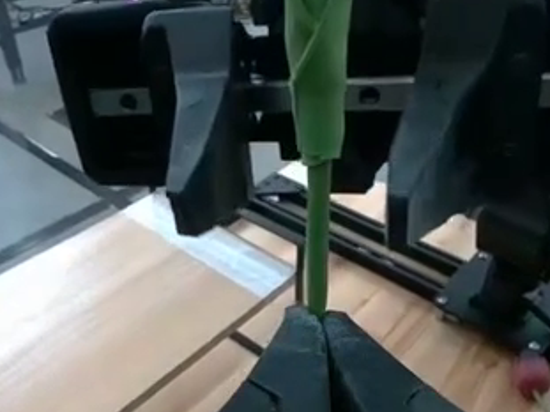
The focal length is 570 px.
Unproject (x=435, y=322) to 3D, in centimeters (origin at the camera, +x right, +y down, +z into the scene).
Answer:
(18.5, 13.5, 65.2)

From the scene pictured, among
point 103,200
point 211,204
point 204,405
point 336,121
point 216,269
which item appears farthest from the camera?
point 103,200

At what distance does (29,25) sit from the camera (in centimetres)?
330.6

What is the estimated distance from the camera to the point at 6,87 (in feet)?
10.696

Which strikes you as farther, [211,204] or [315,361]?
[211,204]

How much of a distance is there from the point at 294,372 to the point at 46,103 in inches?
131.22

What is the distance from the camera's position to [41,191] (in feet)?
7.997

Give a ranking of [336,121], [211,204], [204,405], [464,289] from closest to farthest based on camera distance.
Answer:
1. [336,121]
2. [211,204]
3. [204,405]
4. [464,289]

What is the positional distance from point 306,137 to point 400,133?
0.031 metres

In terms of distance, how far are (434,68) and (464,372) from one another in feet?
1.716

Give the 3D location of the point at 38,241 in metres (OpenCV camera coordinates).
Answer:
(-0.902, 0.136, 2.168)

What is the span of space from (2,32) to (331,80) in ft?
11.635

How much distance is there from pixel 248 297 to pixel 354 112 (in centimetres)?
31.6

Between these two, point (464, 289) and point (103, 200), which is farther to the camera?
point (103, 200)

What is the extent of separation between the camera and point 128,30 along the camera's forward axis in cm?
18.1

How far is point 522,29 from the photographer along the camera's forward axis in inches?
5.73

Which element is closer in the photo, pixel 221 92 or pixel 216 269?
pixel 221 92

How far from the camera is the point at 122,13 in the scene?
179 millimetres

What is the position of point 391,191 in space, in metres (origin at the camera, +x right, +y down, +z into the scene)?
(0.021, -0.002, 0.105)

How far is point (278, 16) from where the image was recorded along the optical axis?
18.2cm

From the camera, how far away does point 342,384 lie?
7.6 cm

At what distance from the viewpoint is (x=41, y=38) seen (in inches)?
147.24
